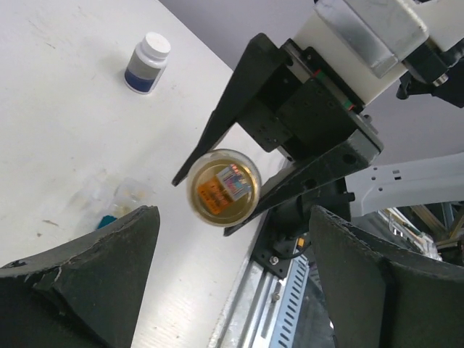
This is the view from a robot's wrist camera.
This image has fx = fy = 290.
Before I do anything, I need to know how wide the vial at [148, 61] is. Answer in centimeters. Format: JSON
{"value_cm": 4.8}
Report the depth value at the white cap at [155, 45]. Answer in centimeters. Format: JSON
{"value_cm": 40.0}
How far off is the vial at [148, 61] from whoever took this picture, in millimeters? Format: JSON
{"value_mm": 409}
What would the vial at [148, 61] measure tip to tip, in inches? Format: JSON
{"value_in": 3.6}
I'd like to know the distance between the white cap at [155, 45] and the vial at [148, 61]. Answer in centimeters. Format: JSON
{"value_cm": 2.4}
